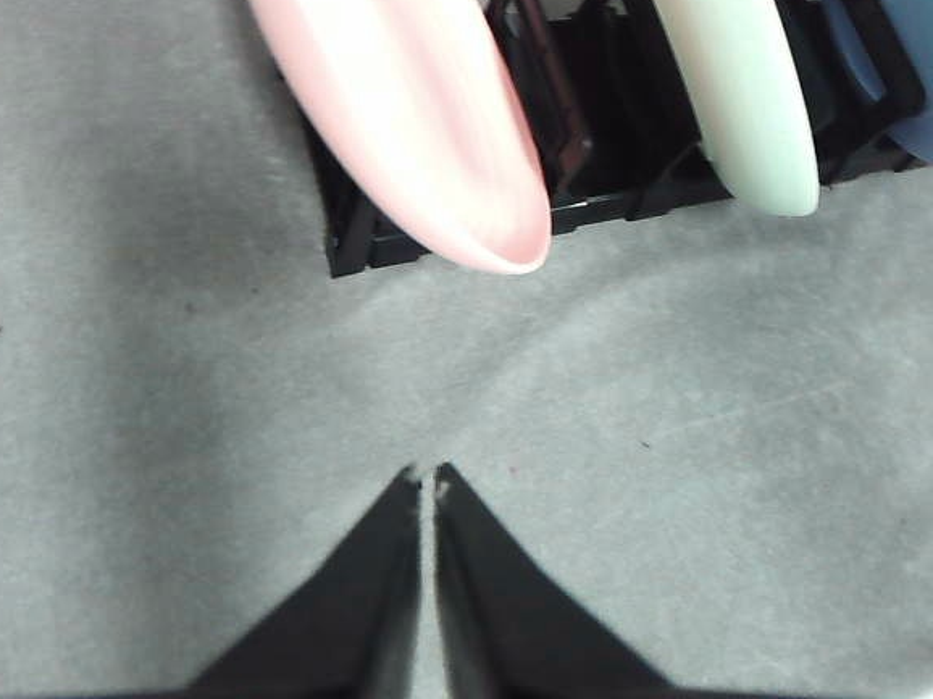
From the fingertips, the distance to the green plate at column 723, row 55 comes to 19.9 centimeters.
